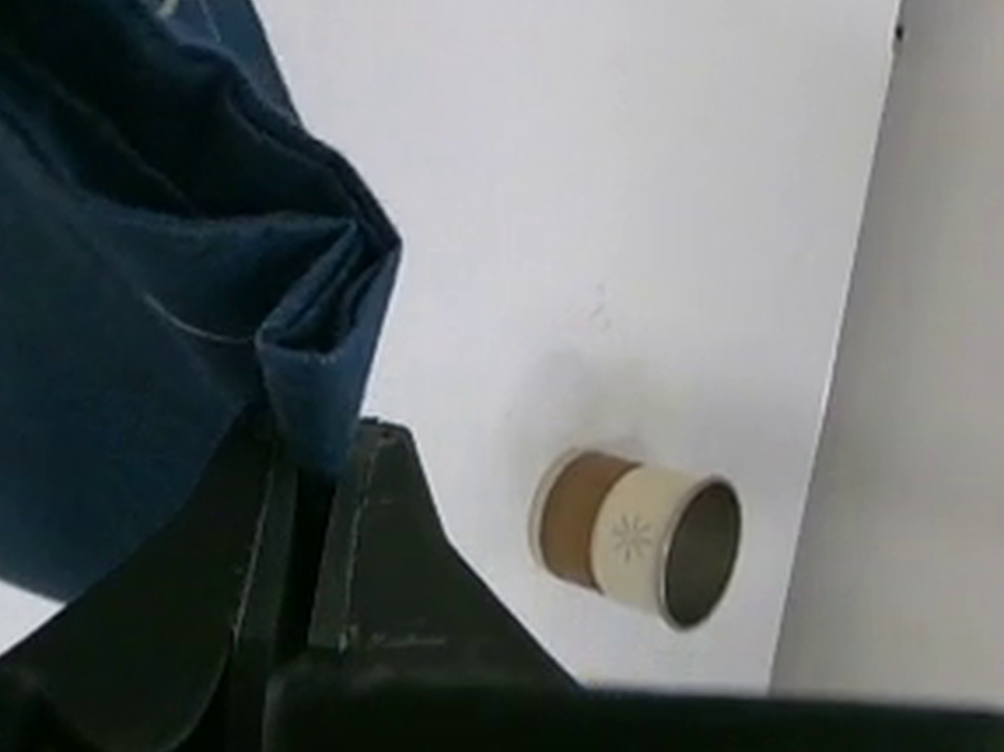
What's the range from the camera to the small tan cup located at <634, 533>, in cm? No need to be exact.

65

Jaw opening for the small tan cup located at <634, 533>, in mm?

66

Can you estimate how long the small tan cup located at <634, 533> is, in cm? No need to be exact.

10

